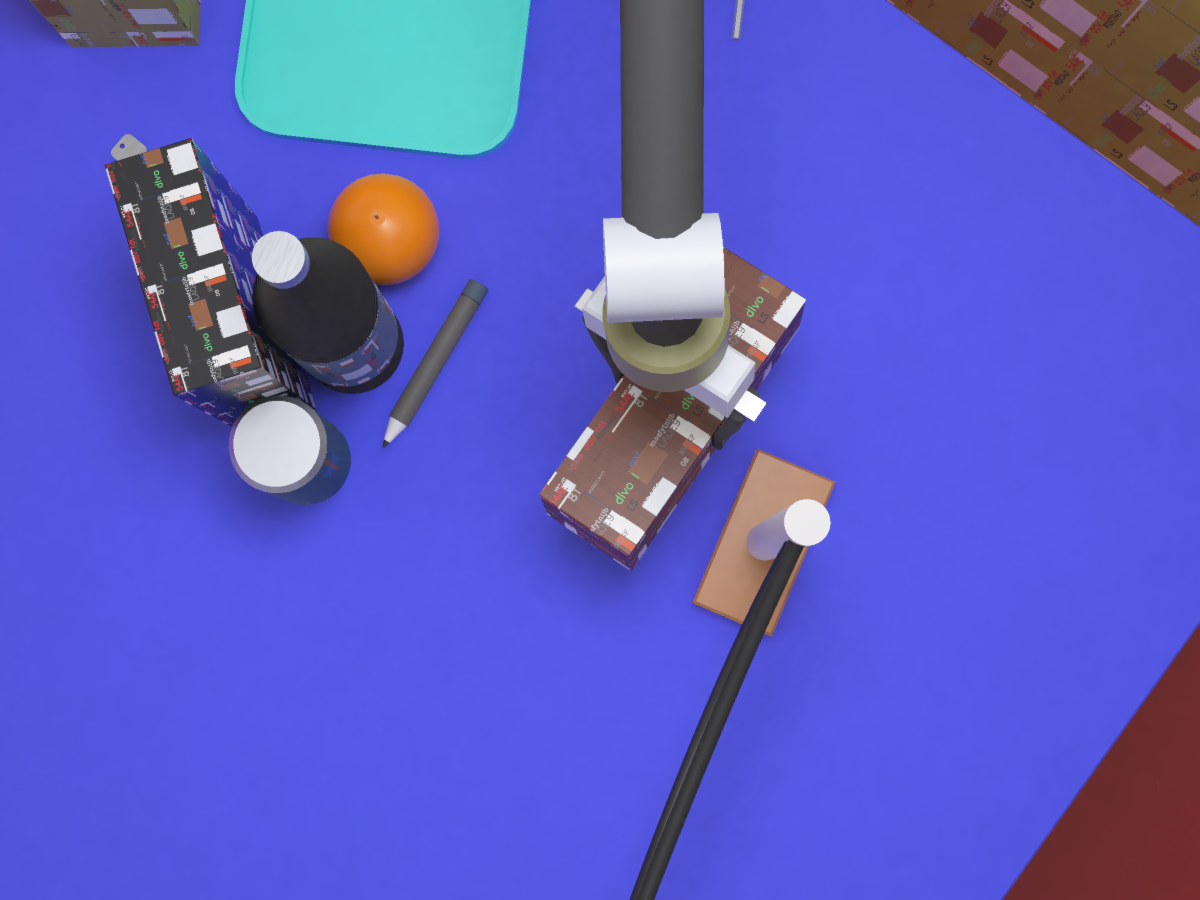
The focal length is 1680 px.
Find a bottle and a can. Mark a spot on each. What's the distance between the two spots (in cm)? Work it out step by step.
Bottle: at (325, 312), depth ≈ 103.7 cm
Can: at (289, 450), depth ≈ 112.8 cm
Offset in the image plane ≈ 9.3 cm
Depth offset = 112.8 − 103.7 = 9.1 cm
Straight-line distance = √(offset in the image plane² + depth offset²) = √(9.3² + 9.1²) = 13.0 cm
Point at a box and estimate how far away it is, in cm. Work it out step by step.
Pixel: (201, 280)
Edge pixels: (166, 145), (246, 407)
Size in pixels = √((246 − 166)² + (407 − 145)²) = 274 px
Actual size ≈ 18.2 cm
Distance = focal length × actual size / size in pixels = 1680 × 18.2 / 274 = 111.6 cm
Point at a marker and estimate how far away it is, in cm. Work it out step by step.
Pixel: (435, 359)
Edge pixels: (383, 447), (479, 283)
Size in pixels = √((479 − 383)² + (447 − 283)²) = 190 px
Actual size ≈ 14.0 cm
Distance = focal length × actual size / size in pixels = 1680 × 14.0 / 190 = 123.8 cm
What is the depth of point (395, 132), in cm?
127.2
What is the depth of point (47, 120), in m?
1.275
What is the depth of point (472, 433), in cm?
125.2
